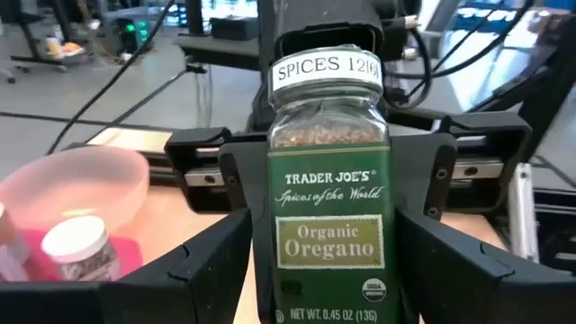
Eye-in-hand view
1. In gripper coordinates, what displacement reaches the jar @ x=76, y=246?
Left by 18.9cm, down by 9.1cm, forward by 10.6cm
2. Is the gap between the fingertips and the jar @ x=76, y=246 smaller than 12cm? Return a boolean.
False
